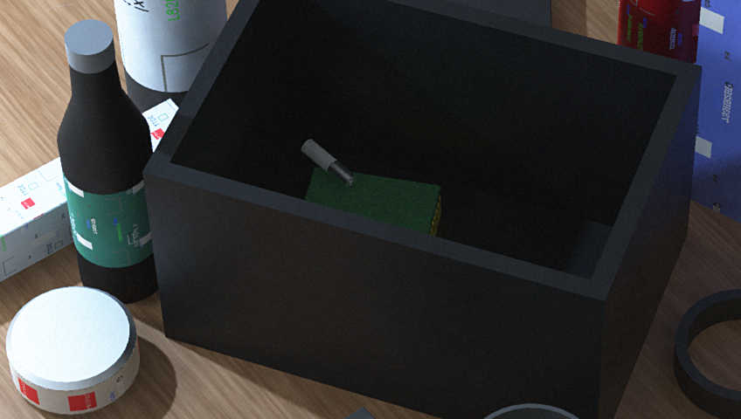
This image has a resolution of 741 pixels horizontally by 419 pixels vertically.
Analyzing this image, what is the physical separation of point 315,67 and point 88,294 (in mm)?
219

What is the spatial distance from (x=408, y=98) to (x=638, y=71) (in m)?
0.179

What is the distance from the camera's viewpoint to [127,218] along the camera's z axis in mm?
1868

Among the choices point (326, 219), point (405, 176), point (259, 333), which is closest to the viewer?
point (326, 219)

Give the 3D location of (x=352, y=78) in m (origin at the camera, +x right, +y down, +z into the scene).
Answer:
(-0.012, -0.089, 1.944)

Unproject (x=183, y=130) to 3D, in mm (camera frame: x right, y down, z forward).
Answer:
(-117, -50, 1805)

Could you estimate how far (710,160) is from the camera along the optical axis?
193.5 cm

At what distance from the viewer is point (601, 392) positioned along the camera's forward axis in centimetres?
178.9

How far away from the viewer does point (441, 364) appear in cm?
182.1

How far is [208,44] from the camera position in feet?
6.492

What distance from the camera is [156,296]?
1.938 metres

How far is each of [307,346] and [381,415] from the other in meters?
0.066

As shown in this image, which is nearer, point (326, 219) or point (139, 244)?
point (326, 219)

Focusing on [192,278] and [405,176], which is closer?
[192,278]

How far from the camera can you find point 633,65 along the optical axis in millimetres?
1832

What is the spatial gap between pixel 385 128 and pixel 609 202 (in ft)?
0.530

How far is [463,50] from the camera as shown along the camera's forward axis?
1881 mm
